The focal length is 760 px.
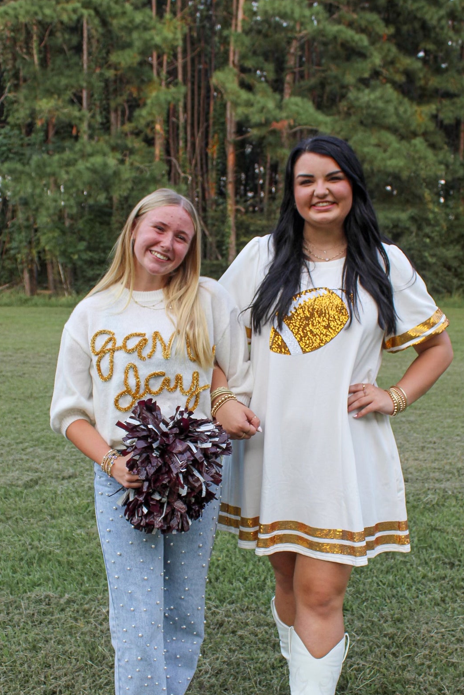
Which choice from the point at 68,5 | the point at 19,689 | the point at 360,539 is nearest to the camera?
the point at 360,539

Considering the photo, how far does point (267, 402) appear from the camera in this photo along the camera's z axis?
1953 millimetres

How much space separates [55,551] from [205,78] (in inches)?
924

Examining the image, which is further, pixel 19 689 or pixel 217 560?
pixel 217 560

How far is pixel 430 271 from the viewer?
73.0 feet

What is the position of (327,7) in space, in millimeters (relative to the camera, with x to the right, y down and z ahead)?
(2719, -9716, 22360)

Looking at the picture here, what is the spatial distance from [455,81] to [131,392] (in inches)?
912

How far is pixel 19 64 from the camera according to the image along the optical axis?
2167 cm

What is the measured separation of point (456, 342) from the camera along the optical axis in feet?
41.4

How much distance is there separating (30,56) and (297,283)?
2214cm

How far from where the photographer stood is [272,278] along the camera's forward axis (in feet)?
6.57

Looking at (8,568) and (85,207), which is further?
(85,207)

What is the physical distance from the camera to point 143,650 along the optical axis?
187 cm

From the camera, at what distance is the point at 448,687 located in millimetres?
2431

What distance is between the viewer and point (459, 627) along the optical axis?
2833mm

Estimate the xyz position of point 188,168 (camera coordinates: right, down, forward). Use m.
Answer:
(-1.28, -5.26, 22.74)

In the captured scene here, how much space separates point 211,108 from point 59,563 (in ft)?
70.4

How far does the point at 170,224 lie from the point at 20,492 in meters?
2.94

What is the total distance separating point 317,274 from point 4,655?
67.4 inches

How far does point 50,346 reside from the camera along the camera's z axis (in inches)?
441

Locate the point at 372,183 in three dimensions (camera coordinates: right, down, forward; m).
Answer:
(3.87, -4.53, 21.33)

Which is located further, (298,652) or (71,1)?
(71,1)

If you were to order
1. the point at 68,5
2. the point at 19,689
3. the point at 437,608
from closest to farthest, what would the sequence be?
1. the point at 19,689
2. the point at 437,608
3. the point at 68,5
